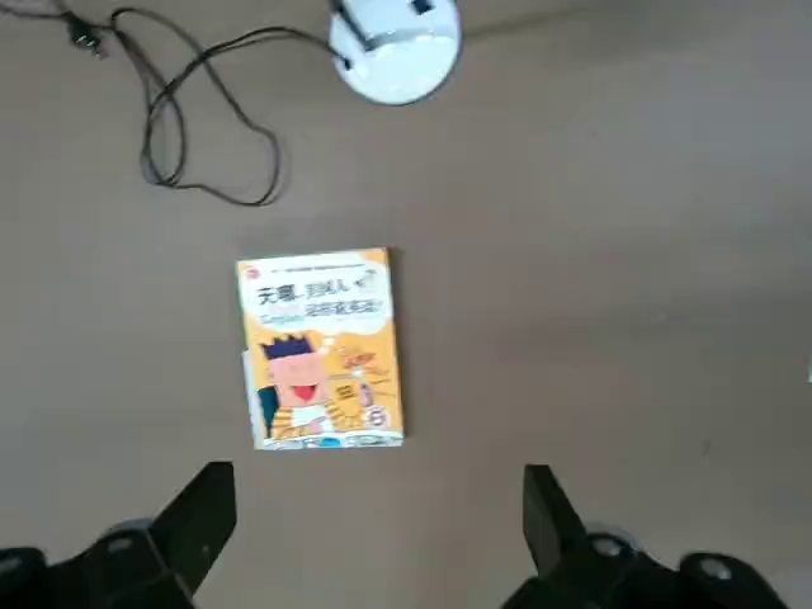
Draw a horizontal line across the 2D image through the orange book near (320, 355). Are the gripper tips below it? yes
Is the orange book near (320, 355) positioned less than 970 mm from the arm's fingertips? yes
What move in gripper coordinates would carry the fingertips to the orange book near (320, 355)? left 103 mm, down 57 mm, forward 425 mm
